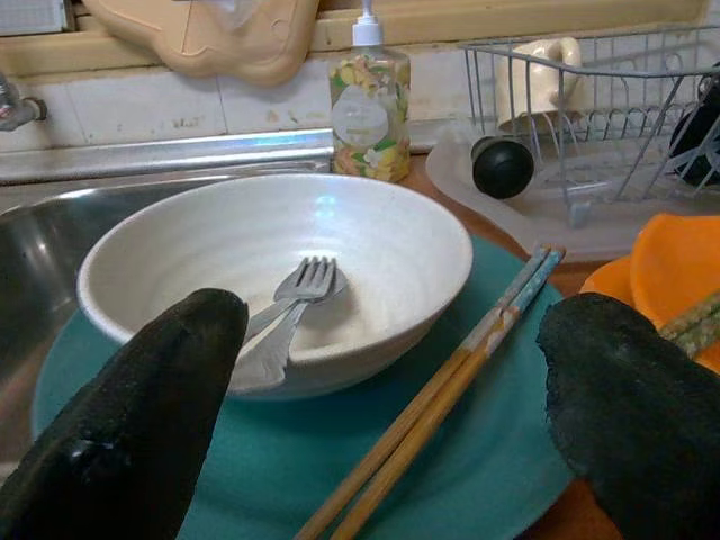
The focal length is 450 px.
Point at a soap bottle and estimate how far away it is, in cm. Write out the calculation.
Position in the image: (371, 79)
Endpoints: (331, 91), (408, 91)
Apparent size = 408 - 331 = 77 px
Actual size: about 7.7 cm
Depth = focal length * actual size / apparent size = 450 * 7.7 / 77 = 45.0 cm
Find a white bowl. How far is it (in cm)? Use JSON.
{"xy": [236, 235], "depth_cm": 26.0}
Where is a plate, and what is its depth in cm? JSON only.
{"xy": [491, 471], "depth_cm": 15.0}
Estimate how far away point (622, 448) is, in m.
0.070
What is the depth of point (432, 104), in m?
0.560
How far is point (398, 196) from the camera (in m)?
0.245
